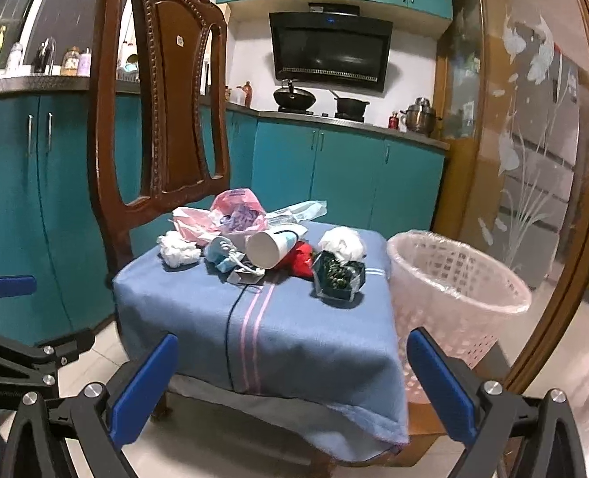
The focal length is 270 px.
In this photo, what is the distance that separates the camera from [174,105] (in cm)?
44.4

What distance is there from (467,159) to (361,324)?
1.338 metres

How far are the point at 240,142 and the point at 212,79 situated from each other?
0.991 meters

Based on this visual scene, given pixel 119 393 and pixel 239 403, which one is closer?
pixel 119 393

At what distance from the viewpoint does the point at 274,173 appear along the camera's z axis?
5.921 ft

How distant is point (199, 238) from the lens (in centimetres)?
42.5

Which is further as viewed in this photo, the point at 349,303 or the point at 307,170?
the point at 307,170

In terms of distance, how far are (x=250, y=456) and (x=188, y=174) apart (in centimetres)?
62.7

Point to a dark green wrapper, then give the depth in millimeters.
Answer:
(338, 276), 343 millimeters

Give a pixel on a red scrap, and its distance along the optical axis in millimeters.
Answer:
[302,257], 404 millimeters

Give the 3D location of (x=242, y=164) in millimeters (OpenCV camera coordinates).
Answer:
(-325, -475, 1666)

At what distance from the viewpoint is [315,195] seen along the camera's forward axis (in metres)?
1.794

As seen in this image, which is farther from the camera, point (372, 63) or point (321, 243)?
point (372, 63)

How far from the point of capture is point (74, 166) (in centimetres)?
52.8

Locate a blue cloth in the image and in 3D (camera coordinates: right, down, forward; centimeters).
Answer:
(280, 334), at (-1.6, 10.5, 28.9)

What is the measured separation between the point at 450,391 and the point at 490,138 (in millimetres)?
1324

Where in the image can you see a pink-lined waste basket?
[453, 286]

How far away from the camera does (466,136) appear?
131.9cm

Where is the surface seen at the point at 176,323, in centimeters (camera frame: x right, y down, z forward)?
(-14.8, 10.4, 30.5)

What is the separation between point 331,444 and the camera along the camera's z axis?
0.281m

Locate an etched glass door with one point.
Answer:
(541, 143)

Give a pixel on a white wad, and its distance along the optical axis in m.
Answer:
[342, 240], 0.432 m

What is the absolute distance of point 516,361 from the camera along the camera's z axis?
52.1 centimetres
